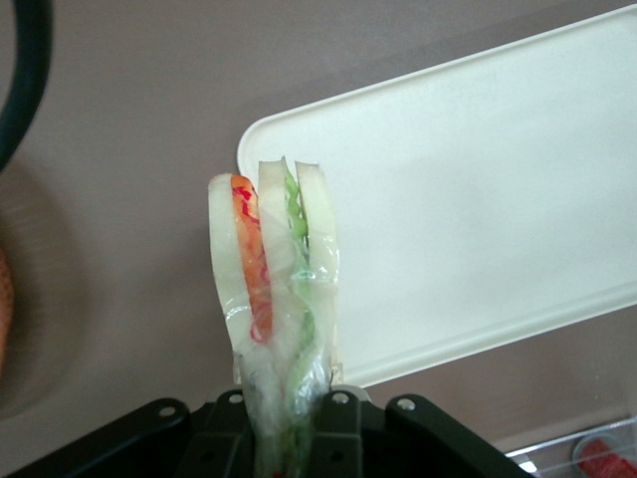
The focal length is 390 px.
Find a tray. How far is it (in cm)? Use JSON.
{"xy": [478, 179], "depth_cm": 34.5}
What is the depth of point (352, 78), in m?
0.322
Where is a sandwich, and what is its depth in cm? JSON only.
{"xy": [274, 300], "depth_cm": 13.7}
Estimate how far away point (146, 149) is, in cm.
32.6
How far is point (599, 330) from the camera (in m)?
0.388
